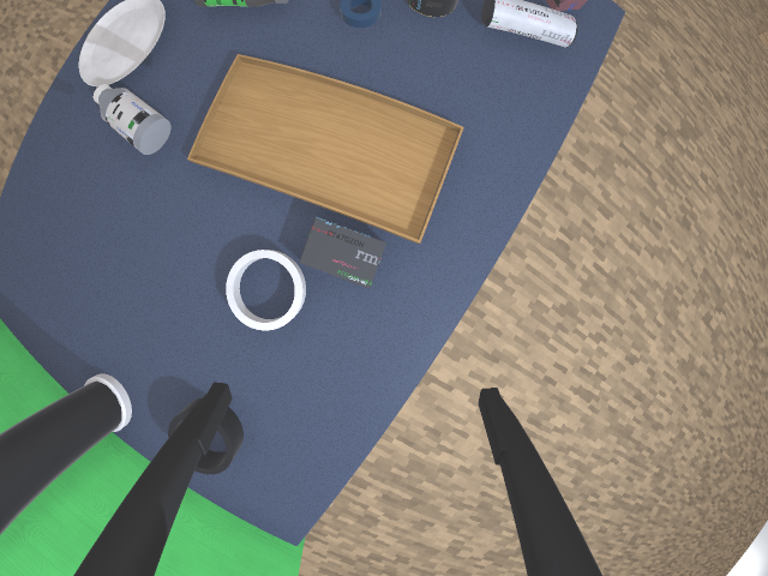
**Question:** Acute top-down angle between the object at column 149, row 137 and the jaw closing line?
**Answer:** around 37°

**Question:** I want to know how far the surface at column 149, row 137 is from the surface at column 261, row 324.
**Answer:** around 28.1 centimeters

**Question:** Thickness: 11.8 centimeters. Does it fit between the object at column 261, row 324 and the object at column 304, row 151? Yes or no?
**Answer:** no

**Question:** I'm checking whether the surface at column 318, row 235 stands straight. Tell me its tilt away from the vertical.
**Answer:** around 90°

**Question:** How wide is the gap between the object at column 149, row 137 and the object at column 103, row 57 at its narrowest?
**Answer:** around 0.8 centimeters

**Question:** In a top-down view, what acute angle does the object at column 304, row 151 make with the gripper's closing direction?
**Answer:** around 21°

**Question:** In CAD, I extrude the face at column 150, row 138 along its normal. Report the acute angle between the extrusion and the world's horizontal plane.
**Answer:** around 0°

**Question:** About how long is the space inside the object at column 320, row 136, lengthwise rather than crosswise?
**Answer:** around 30.4 centimeters

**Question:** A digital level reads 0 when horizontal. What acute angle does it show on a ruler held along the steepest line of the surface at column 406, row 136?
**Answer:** around 0°

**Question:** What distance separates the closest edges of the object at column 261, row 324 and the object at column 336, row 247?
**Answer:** around 0.7 centimeters

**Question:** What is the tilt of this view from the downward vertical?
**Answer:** around 6°

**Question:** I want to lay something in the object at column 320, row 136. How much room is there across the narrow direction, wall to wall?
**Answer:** around 14.9 centimeters

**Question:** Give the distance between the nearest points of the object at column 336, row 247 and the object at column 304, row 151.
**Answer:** around 1.4 centimeters

